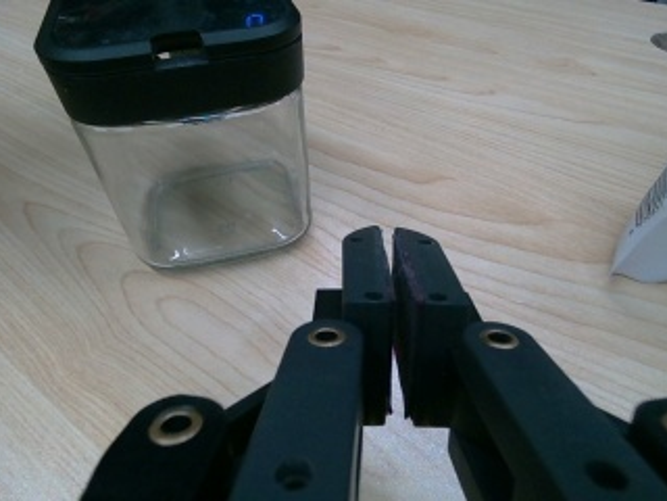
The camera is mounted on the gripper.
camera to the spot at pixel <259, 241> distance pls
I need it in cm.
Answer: 18.0 centimetres.
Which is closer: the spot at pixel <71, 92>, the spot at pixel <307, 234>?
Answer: The spot at pixel <71, 92>.
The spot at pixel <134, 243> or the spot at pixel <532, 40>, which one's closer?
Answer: The spot at pixel <134, 243>.
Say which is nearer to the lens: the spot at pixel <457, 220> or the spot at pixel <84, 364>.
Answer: The spot at pixel <84, 364>.
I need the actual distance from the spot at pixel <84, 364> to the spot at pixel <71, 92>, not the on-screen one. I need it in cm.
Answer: 8.7 centimetres.
